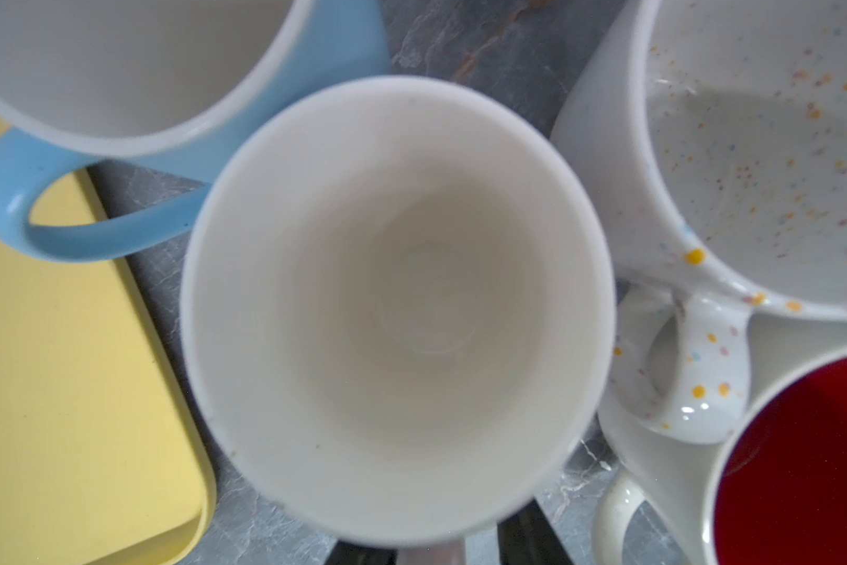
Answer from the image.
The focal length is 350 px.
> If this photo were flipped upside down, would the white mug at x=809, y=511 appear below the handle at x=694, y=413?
no
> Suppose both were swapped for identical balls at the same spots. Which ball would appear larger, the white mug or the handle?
the handle
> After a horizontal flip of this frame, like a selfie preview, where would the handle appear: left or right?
left
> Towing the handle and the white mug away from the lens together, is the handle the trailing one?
yes
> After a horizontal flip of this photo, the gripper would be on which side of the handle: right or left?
right
